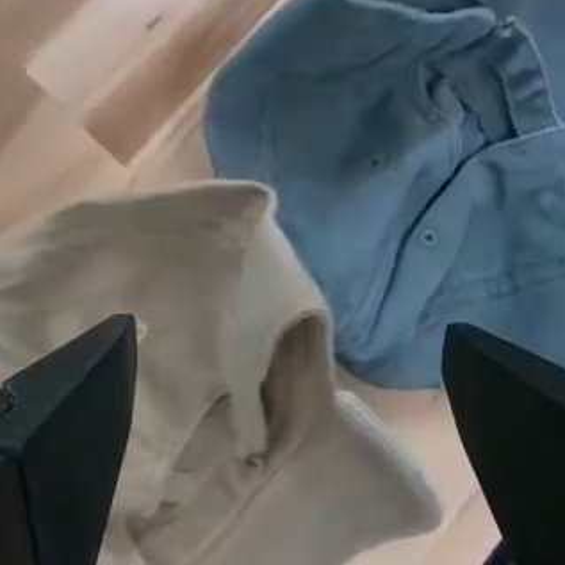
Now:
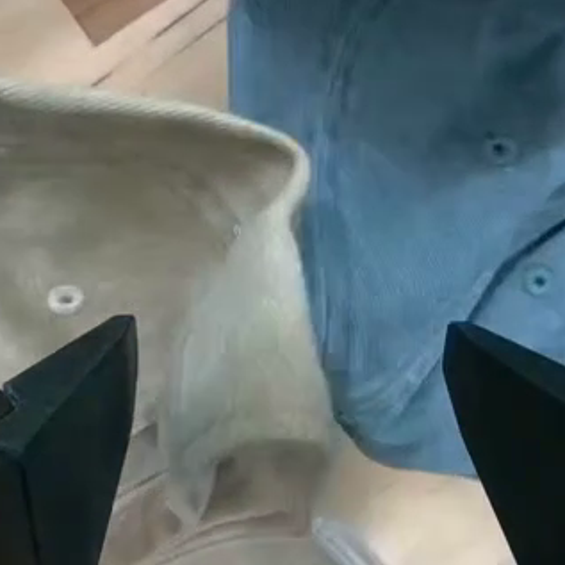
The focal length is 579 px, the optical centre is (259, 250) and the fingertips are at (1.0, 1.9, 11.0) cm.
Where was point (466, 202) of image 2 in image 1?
[365, 197]
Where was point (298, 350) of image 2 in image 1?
[300, 299]
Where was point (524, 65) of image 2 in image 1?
[375, 110]
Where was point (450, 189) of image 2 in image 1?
[352, 192]
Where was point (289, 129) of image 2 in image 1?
[256, 179]
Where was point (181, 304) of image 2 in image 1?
[211, 312]
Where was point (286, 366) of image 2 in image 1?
[294, 313]
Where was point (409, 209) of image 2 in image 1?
[334, 212]
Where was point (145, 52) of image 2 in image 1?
[153, 161]
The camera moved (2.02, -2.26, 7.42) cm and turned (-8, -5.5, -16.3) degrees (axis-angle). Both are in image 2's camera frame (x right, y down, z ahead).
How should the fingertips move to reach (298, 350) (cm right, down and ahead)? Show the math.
Same point in image 1: (300, 299)
Lens distortion: small
With the camera's turn undone = (300, 299) rotated by (8, 5.5, 16.3) degrees = (351, 237)
Disparity in y = 237 - 350 = -113 px
Pixels from centre = 237 - 250 = -13 px
Depth = (focal length × move down - pixels from centre × move ahead) / disparity = (579 × (-2.26) - (-13) × 7.42) / (-113) = (-1308.54 - (-96.46)) / (-113) = -1212.08 / (-113) = 10.7 cm
Right of the camera = (x - centre x) × depth / focal length = (298 - 259) × 10.7 / 579 = 0.7 cm
Down from the camera = (y - centre y) × depth / focal length = (350 - 250) × 10.7 / 579 = 1.8 cm
Offset = (right, down, depth) - fingertips = (0.7, 1.8, 10.7) - (1.0, 1.9, 11.0) = (-0.3, -0.1, -0.3) cm
Between the fingers? yes
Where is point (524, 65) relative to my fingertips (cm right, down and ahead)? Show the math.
Same point in image 1: (375, 110)
Lens distortion: small, but the shift is too small to rely on once the turn is undone
Depth by eye ≈ 13.6 cm
Right of the camera = (x - centre x) × depth / focal length = (524 - 259) × 13.6 / 579 = 6.2 cm
Down from the camera = (y - centre y) × depth / focal length = (65 - 250) × 13.6 / 579 = -4.3 cm
Offset = (right, down, depth) - fingertips = (6.2, -4.3, 13.6) - (1.0, 1.9, 11.0) = (5.2, -6.2, 2.6) cm
Between the fingers? no
